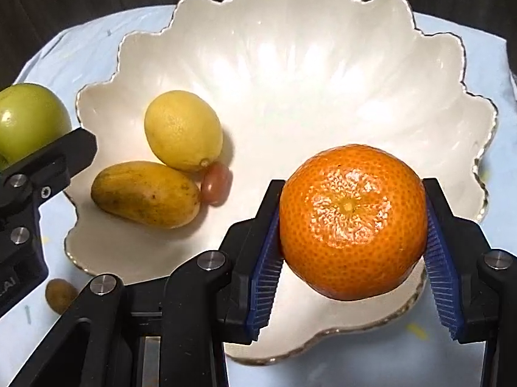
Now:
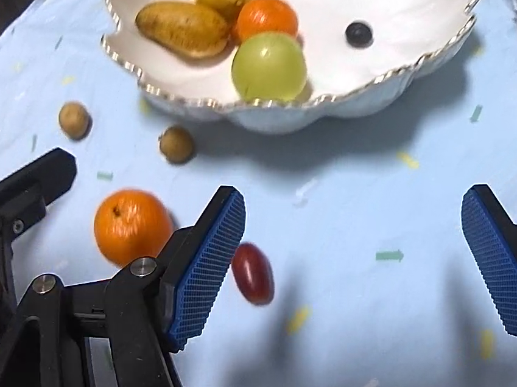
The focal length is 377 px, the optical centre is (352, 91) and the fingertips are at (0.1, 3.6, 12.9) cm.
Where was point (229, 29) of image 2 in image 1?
[200, 192]
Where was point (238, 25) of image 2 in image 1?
[208, 186]
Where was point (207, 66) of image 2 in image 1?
[184, 235]
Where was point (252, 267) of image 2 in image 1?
out of view
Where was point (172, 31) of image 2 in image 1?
[139, 209]
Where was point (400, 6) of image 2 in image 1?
[390, 129]
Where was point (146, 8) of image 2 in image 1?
[101, 179]
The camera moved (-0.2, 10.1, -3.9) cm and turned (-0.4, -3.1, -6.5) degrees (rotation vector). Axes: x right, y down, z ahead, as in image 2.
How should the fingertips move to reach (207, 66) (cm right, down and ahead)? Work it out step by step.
Same point in image 1: (184, 235)
Lens distortion: too large to triangulate
Depth ~ 26.8 cm
Right of the camera ~ -10.9 cm
Down from the camera ~ -1.8 cm
Offset = (right, down, depth) - fingertips = (-10.9, -1.8, 26.8) - (0.1, 3.6, 12.9) = (-11.0, -5.4, 13.9) cm
If I closed now, would that point be between the fingertips? no
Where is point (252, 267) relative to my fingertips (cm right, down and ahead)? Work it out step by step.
Same point in image 1: out of view, so can't triangulate
Depth ~ 16.7 cm
Right of the camera ~ -5.0 cm
Down from the camera ~ 8.7 cm
Offset = (right, down, depth) - fingertips = (-5.0, 8.7, 16.7) - (0.1, 3.6, 12.9) = (-5.1, 5.1, 3.8) cm
If I closed now, would that point be between the fingertips? no
